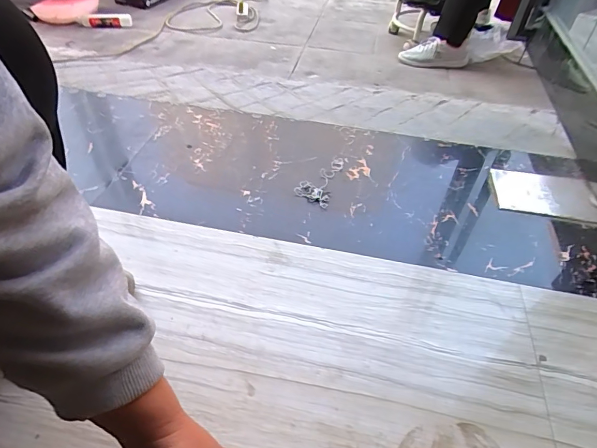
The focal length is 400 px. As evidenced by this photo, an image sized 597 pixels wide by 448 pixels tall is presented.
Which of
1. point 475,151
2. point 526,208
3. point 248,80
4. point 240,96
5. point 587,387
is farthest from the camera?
point 248,80

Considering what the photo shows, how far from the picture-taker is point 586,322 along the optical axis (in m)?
0.595

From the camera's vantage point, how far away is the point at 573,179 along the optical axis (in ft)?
2.749

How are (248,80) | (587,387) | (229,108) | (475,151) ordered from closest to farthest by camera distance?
1. (587,387)
2. (475,151)
3. (229,108)
4. (248,80)

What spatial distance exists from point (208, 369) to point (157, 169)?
0.446 m

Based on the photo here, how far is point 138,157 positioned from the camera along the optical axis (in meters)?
0.837

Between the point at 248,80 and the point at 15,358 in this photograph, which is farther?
the point at 248,80

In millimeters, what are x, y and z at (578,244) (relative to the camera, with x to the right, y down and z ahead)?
(487, 36, 699)

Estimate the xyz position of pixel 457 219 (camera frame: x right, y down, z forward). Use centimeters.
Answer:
(29.1, -0.9, 73.7)

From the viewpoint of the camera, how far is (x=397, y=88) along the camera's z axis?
138.3 cm

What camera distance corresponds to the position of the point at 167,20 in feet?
5.697

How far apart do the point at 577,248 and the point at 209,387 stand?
64.3 cm

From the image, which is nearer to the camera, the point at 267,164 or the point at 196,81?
the point at 267,164

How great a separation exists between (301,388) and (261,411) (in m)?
0.056

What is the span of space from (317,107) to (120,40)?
1.017 meters

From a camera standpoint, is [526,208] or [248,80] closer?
[526,208]

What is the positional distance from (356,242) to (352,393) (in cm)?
25.7

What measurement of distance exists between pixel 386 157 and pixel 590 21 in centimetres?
143.5

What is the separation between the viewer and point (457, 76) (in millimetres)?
1474

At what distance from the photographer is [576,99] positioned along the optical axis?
1287mm

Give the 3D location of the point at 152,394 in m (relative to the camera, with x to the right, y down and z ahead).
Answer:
(-0.118, 0.138, 0.326)

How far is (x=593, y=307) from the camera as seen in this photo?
612mm

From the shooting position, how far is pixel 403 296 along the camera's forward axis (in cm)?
61.4
